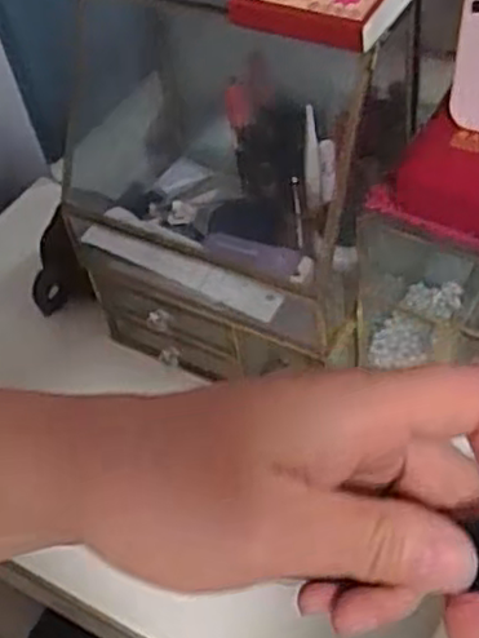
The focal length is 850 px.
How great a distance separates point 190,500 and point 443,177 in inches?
16.33

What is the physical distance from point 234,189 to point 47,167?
0.325 metres

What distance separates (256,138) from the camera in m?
0.750

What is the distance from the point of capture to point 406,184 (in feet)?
1.912

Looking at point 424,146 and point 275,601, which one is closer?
point 424,146

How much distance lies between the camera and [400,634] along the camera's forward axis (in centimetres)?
65.8

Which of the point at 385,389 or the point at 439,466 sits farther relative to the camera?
the point at 439,466

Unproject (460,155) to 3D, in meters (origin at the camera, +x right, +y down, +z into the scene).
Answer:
(0.151, -0.111, 0.576)

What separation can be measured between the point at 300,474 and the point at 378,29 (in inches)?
15.47

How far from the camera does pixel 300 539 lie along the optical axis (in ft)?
0.697

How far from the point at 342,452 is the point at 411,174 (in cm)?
39.5

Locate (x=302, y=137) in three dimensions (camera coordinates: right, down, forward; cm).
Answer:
(5.4, -15.3, 72.4)

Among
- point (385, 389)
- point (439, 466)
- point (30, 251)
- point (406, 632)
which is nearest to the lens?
point (385, 389)

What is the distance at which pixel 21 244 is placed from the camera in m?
0.989

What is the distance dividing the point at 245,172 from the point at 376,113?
0.140m

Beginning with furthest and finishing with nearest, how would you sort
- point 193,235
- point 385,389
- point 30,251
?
point 30,251, point 193,235, point 385,389

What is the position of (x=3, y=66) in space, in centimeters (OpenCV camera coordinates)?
(-25.5, -27.3, 95.1)

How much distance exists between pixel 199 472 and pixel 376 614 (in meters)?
0.077

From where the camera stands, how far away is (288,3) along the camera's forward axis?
0.558m

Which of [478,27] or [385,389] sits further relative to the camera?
[478,27]

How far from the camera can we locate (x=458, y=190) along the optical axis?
0.569 metres

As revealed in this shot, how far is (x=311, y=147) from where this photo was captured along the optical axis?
0.719 m

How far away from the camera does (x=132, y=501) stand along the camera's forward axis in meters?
0.221
